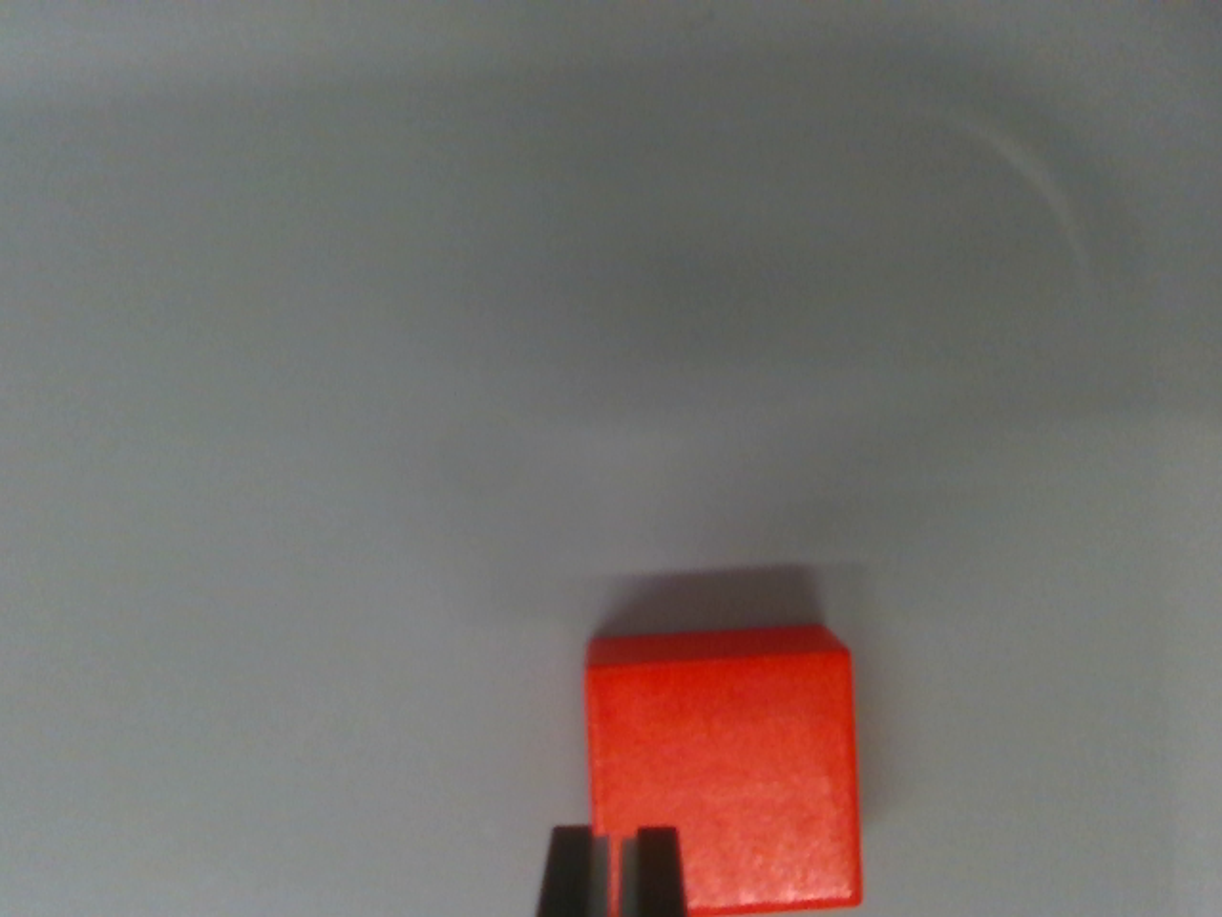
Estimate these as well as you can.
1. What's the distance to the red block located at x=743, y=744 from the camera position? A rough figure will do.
20 centimeters
